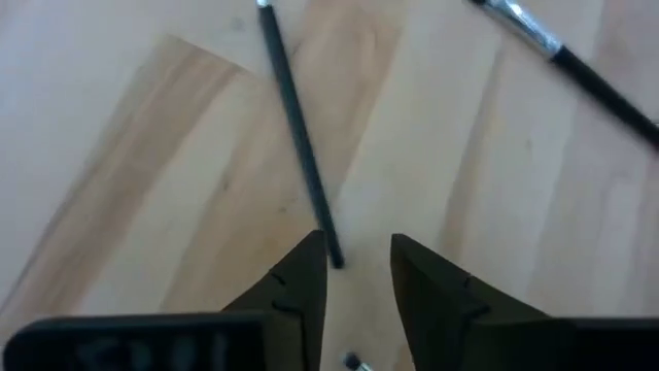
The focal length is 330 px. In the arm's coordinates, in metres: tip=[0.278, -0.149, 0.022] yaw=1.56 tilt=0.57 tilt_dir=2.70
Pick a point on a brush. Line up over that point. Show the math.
Brush: pixel (300, 145)
Going straight down, the gripper lands at: (349, 246)
Offset right in the image ≈ -0.019 m
Offset up in the image ≈ 0.037 m
Image right, in the arm's axes = (cos(yaw), sin(yaw)) = (cos(1.56), sin(1.56)) = (0.011, 1.000)
Image up, in the arm's axes = (-sin(yaw), cos(yaw)) = (-1.000, 0.011)
Move = offset right · image right + offset up · image up = -0.019 · (0.011, 1.000) + 0.037 · (-1.000, 0.011) = (-0.037, -0.019) m
Target = tip + move = (0.278, -0.149) + (-0.037, -0.019) = (0.241, -0.168) m
Length of the move = √((-0.037)² + (-0.019)²) = 0.042 m
Lined up already (within 0.02 m)? 0.042 ≥ 0.02, so no
